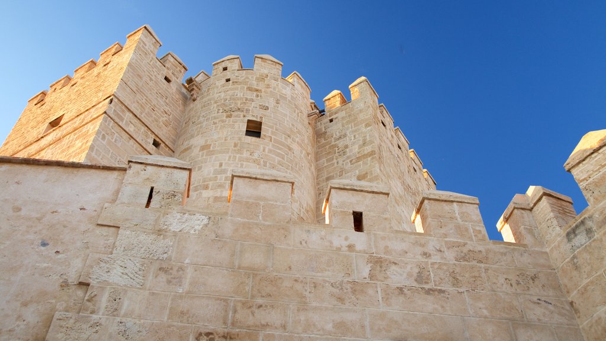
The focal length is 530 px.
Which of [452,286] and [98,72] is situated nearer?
[452,286]

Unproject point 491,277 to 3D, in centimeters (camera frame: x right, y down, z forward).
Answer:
(176, 100, 493)

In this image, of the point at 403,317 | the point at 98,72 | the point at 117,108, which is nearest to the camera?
the point at 403,317

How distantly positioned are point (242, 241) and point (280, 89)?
8.37 metres

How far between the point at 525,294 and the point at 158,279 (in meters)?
3.28

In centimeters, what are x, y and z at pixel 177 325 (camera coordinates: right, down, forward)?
(-99, 122, 416)

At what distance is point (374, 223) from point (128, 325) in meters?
2.44

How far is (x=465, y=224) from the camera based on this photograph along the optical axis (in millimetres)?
5387

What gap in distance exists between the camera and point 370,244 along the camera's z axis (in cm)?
504

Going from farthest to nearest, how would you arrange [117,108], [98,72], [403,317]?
[98,72] → [117,108] → [403,317]

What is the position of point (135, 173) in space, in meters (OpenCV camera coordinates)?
(-1.66, 0.03, 5.23)

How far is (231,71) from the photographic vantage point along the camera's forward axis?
13.0 meters

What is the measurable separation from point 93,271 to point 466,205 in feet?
12.1

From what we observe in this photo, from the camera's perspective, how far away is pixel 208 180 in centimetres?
1007

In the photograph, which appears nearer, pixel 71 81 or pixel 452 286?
pixel 452 286

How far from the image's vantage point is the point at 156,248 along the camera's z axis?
15.3ft

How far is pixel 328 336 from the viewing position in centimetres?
429

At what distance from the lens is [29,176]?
5.05 meters

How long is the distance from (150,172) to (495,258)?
11.4ft

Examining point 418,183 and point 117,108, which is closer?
point 117,108

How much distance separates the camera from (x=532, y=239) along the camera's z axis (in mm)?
5312

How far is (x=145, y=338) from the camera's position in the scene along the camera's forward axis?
13.3ft

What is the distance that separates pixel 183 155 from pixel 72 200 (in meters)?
6.57
